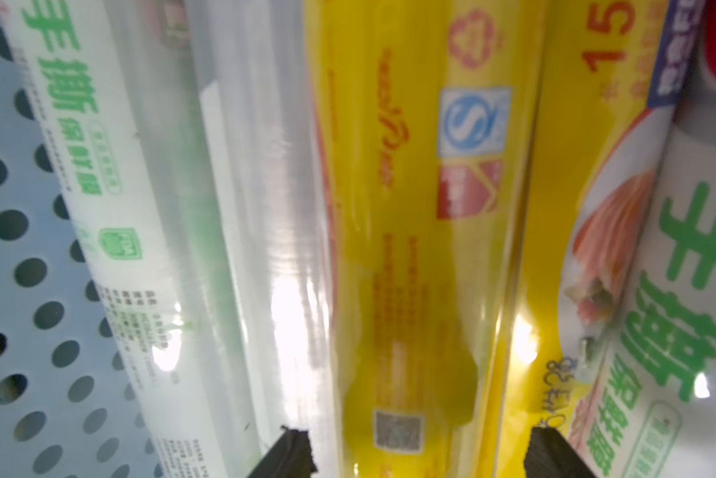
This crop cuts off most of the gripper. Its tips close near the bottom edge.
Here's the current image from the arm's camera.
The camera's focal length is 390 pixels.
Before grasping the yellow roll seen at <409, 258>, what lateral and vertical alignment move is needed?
left 0.4 cm, then up 5.4 cm

